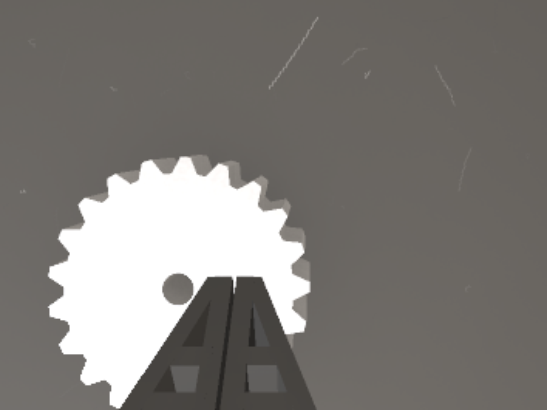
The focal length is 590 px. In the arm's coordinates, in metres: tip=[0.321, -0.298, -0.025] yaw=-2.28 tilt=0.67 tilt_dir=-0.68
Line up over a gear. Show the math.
Gear: at (161, 242)
Spot straight below the gripper: (246, 278)
Offset right in the picture ~ -0.016 m
Offset up in the picture ~ 0.007 m
Picture right, in the arm's axes = (cos(yaw), sin(yaw)) = (cos(-2.28), sin(-2.28)) = (-0.651, -0.759)
Picture up, in the arm's axes = (-sin(yaw), cos(yaw)) = (0.759, -0.651)
Move = offset right * picture right + offset up * picture up = -0.016 * (-0.651, -0.759) + 0.007 * (0.759, -0.651) = (0.016, 0.008) m
Goal = tip + move = (0.321, -0.298) + (0.016, 0.008) = (0.337, -0.290) m
Length of the move = sqrt(0.016**2 + 0.008**2) = 0.018 m
Lined up to begin with (within 0.02 m)? 0.018 < 0.02, so yes
